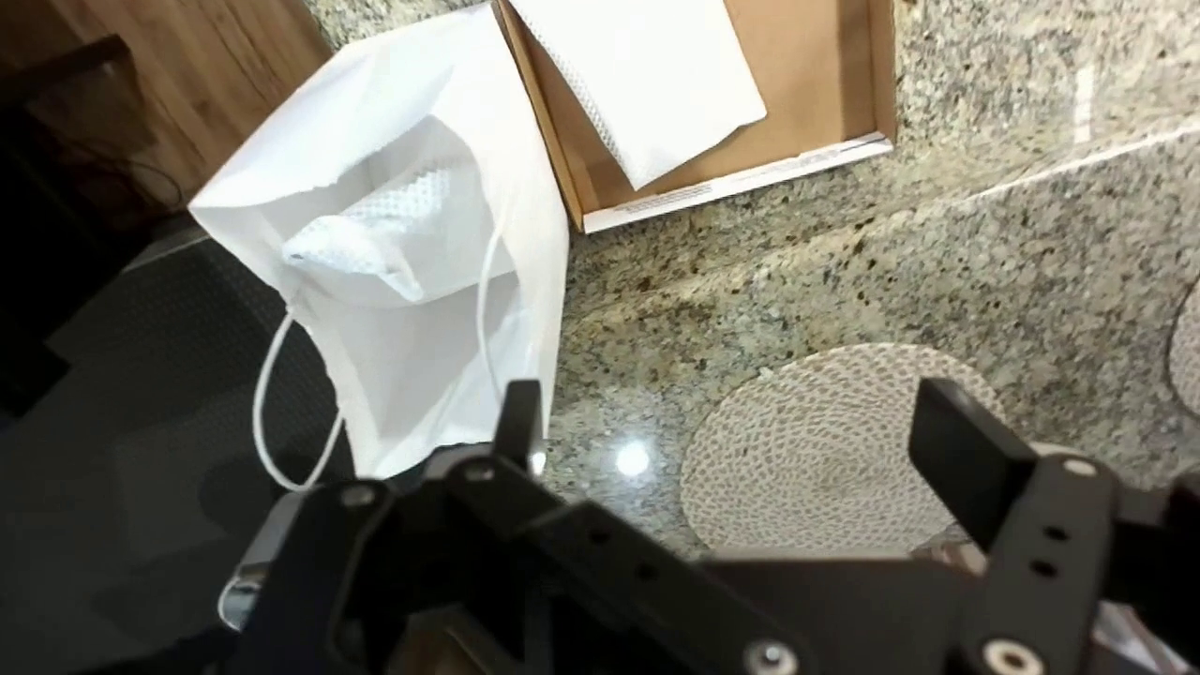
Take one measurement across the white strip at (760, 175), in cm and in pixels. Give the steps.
Physical span ≈ 31.5 cm
Endpoints: (583, 225), (888, 140)
Apparent span = √((888 - 583)² + (225 - 140)²) = 317 px
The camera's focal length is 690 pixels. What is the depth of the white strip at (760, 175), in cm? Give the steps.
Distance from the camera = focal length × physical span / apparent span = 690 × 31.5 / 317 = 68.6 cm
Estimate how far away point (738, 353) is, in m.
0.70
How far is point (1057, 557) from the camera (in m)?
0.09
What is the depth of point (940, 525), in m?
0.88
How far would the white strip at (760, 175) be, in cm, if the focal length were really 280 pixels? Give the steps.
Distance from the camera = focal length × physical span / apparent span = 280 × 31.5 / 317 = 27.8 cm
